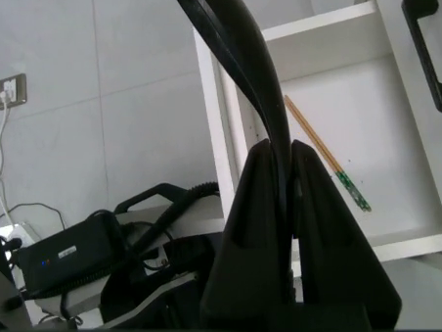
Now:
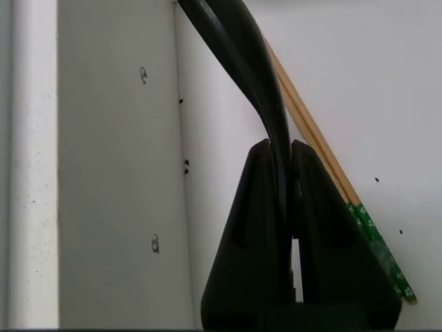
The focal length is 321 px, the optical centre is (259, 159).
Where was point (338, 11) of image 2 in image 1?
[324, 87]
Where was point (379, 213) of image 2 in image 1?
[352, 174]
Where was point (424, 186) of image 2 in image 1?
[370, 161]
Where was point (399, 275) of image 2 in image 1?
[362, 199]
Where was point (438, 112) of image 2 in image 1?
[373, 128]
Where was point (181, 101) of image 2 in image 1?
[257, 135]
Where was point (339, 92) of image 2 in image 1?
[329, 124]
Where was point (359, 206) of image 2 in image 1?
[342, 172]
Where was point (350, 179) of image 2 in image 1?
[337, 161]
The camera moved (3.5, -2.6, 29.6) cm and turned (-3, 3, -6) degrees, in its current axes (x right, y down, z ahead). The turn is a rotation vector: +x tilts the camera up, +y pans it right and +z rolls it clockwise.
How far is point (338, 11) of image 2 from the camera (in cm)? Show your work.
Match in image 1: (324, 87)
Lens distortion: small
With the camera's turn undone = (324, 87) rotated by (3, -3, 6) degrees = (315, 76)
Parallax in y = 76 - 11 = 65 px
Pixels from centre = 76 - 159 = -83 px
Depth = (focal length × move down - pixels from centre × move ahead) / parallax = (321 × (-2.6) - (-83) × 29.6) / 65 = (-834.6 - (-2456.8)) / 65 = 1622.2 / 65 = 25.0 cm
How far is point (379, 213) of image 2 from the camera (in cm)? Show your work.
Match in image 1: (352, 174)
Lens distortion: small
With the camera's turn undone = (352, 174) rotated by (3, -3, 6) degrees = (333, 166)
Parallax in y = 166 - 213 = -47 px
Pixels from centre = 166 - 159 = 7 px
Depth = (focal length × move down - pixels from centre × move ahead) / parallax = (321 × (-2.6) - 7 × 29.6) / (-47) = (-834.6 - 207.2) / (-47) = -1041.8 / (-47) = 22.2 cm
